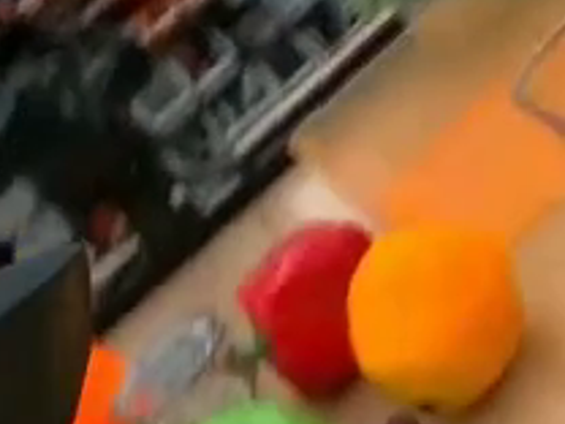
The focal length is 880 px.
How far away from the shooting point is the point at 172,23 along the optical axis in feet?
7.564

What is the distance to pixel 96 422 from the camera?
55.2 centimetres

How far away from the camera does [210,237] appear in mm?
754

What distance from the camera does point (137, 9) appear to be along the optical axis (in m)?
2.325

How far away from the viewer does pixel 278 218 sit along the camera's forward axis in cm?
68.4

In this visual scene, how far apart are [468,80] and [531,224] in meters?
0.184

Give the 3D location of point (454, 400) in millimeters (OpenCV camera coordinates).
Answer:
(68, 73, 352)

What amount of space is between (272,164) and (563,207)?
35.5 cm

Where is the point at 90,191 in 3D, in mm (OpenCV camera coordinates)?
(-153, -18, 724)

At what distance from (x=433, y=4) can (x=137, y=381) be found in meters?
0.306

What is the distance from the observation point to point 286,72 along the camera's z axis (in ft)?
8.000

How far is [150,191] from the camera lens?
73.9cm

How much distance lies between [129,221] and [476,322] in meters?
0.448

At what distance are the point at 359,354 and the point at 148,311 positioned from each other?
389mm

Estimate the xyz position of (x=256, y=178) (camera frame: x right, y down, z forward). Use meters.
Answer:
(-0.021, -0.030, 0.751)

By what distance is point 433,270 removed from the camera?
350mm

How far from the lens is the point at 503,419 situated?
1.158 feet
